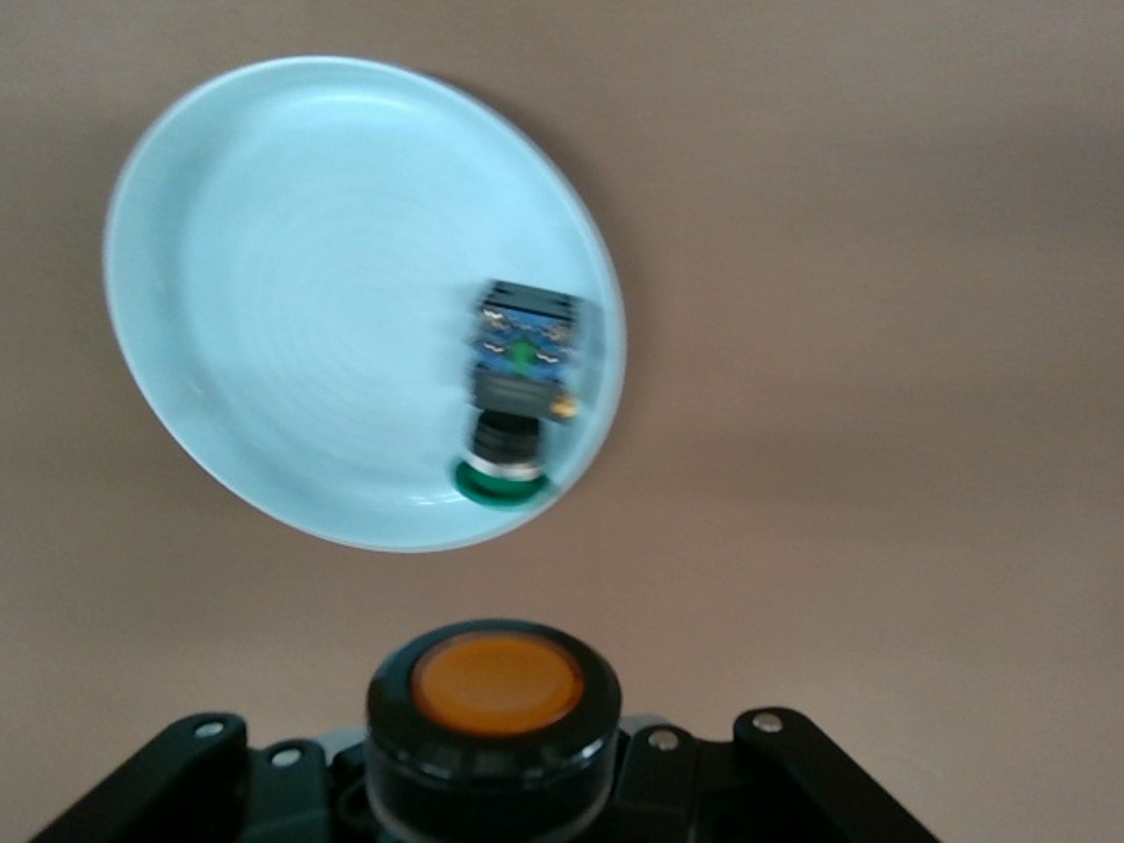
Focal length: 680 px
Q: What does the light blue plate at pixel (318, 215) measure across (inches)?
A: 7.3
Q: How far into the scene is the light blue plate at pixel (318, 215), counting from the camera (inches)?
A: 9.5
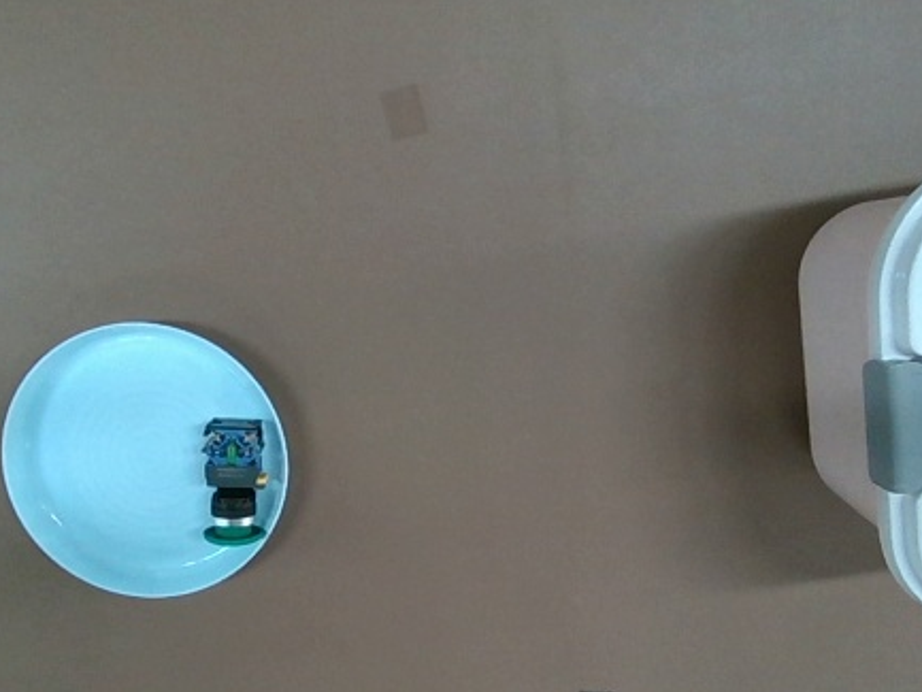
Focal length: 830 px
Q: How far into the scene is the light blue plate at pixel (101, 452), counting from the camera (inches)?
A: 21.5
